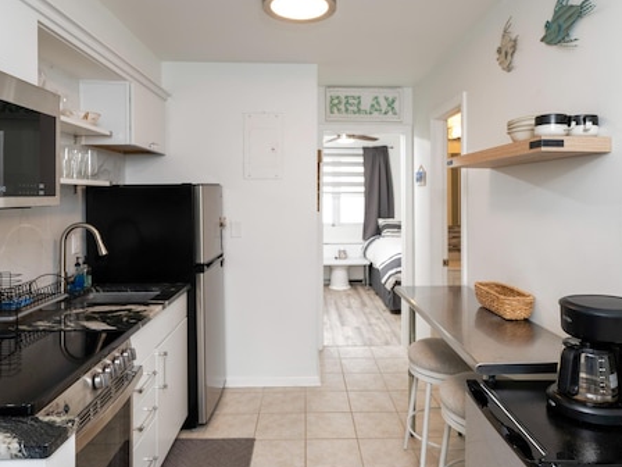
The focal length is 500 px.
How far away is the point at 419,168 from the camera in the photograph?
4327mm

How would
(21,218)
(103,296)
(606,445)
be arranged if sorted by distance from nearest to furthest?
(606,445) < (21,218) < (103,296)

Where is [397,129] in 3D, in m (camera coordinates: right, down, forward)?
(0.74, -0.90, 4.53)

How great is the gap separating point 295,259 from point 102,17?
200cm

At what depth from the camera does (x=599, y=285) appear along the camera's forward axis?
1805 millimetres

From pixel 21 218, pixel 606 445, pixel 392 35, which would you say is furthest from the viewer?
pixel 392 35

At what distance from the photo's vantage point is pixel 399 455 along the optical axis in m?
2.69

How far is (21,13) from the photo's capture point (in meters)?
1.68

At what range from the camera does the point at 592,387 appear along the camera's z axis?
1.38 metres

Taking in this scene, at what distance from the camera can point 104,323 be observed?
1898 millimetres

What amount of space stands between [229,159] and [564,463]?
116 inches

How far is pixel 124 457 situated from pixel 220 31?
7.90 feet

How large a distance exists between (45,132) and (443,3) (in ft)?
6.79

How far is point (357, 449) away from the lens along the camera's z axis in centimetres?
274

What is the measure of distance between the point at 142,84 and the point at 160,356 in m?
1.70

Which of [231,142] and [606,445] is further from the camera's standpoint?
[231,142]

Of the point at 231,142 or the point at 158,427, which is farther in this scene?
the point at 231,142

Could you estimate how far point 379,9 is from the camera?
275 centimetres

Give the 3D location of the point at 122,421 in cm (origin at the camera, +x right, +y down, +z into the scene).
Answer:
(-64, 64, 162)

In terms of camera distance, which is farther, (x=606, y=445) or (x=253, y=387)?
(x=253, y=387)

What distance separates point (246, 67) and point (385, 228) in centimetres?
454

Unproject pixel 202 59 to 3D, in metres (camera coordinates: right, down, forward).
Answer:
(-0.78, -1.23, 3.54)

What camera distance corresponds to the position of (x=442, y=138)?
3.96 m
